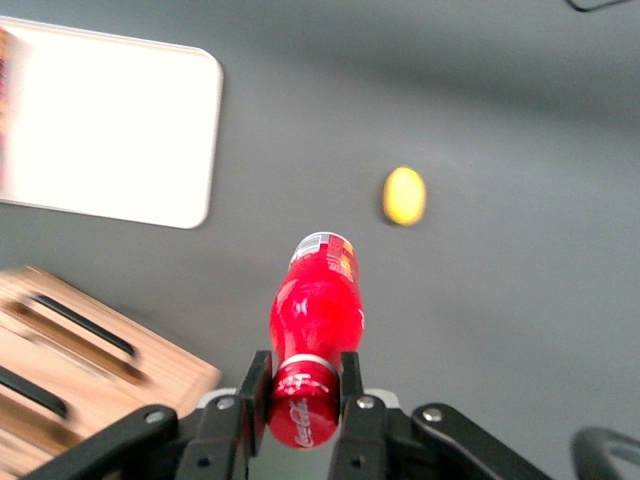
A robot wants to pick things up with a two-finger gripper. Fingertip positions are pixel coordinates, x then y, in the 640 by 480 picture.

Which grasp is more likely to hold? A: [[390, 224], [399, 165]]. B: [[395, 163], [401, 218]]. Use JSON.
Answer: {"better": "A", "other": "finger_hits_object"}

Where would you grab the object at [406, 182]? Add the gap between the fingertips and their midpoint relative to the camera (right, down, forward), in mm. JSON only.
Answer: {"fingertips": [[378, 195], [425, 196]], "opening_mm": 74, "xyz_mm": [119, -68, 594]}

